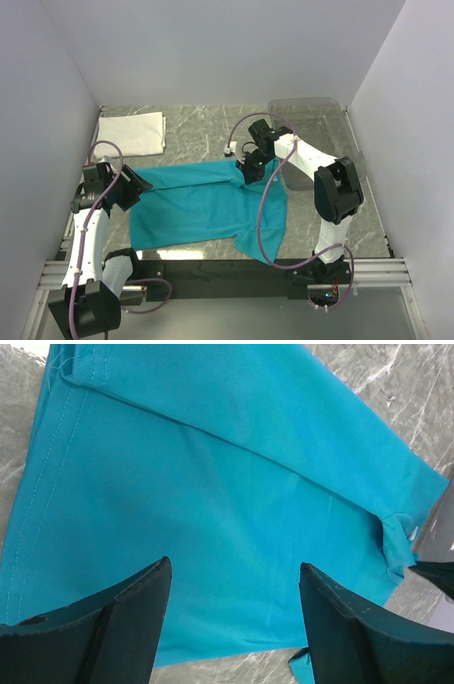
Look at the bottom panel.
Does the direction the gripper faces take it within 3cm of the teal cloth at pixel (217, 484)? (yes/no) no
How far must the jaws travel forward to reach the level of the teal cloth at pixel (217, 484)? 12.0cm
